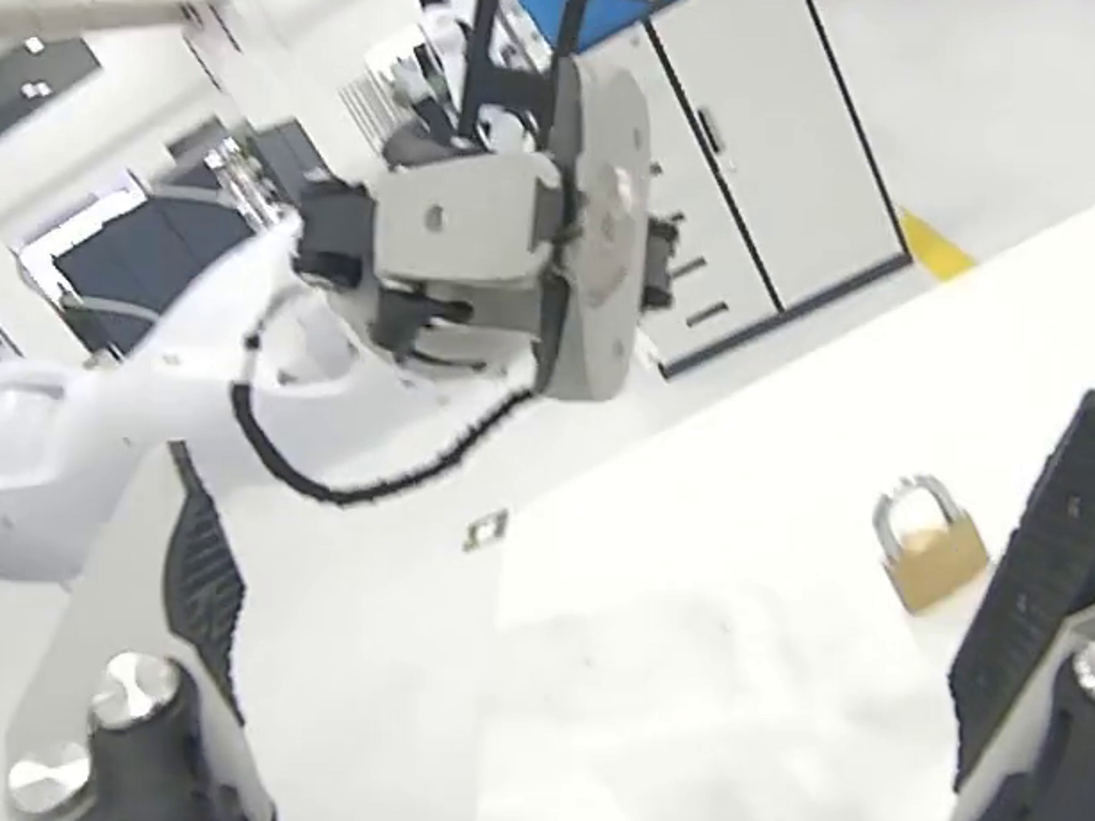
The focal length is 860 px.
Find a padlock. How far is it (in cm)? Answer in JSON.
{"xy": [935, 552], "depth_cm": 37.9}
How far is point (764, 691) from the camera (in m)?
0.396
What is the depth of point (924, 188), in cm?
273.3
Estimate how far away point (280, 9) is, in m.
6.026
